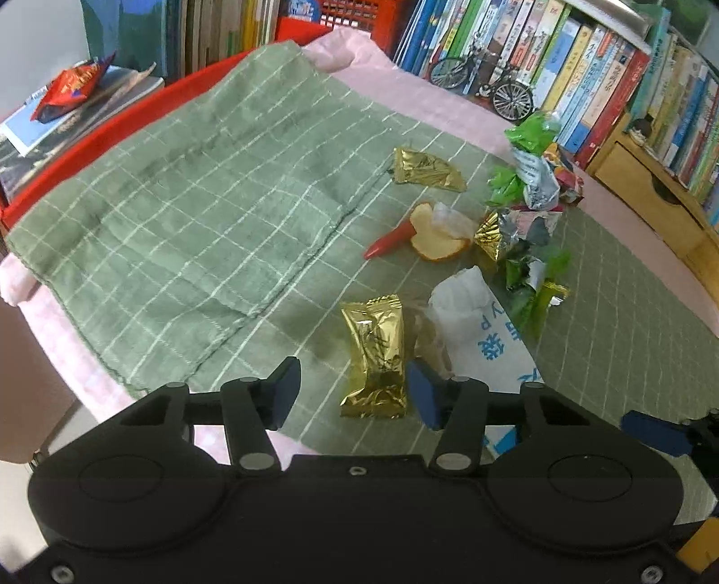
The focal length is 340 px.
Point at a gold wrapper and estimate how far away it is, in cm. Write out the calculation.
Location: (372, 354)
Endpoints: (351, 356), (405, 356)
Size in pixels = 405 - 351 = 54 px
Physical size: about 3.2 cm
Distance from the camera = focal length * physical size / size in pixels = 340 * 3.2 / 54 = 20.1 cm
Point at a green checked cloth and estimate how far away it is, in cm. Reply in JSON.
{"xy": [202, 202], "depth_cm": 24.9}
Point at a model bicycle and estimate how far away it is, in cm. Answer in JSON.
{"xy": [487, 89], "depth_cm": 44.0}
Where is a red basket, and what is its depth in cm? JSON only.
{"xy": [359, 17], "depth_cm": 41.0}
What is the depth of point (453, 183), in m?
0.30
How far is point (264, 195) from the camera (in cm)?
26.2
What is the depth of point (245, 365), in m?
0.20
